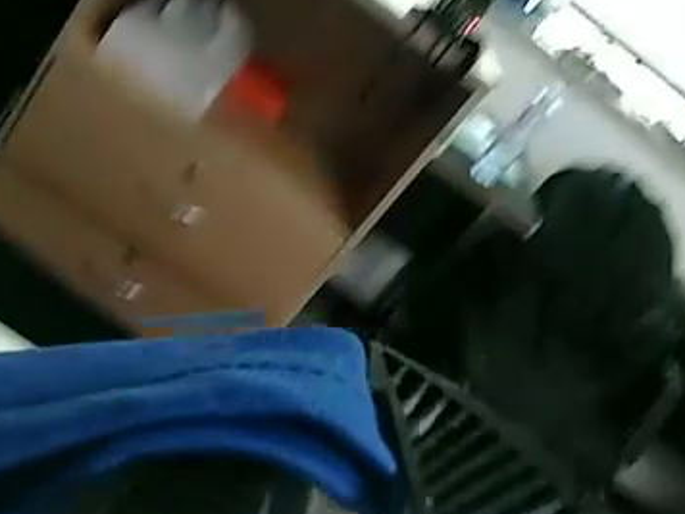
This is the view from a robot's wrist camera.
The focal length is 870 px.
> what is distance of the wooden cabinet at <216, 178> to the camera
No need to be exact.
The depth is 166 centimetres.
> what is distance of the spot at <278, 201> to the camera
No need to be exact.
The depth is 164 centimetres.
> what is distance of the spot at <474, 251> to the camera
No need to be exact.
The depth is 199 centimetres.
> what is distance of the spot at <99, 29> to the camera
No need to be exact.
The depth is 174 centimetres.
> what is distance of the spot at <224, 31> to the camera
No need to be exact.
The depth is 177 centimetres.
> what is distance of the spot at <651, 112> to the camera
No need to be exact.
The depth is 247 centimetres.
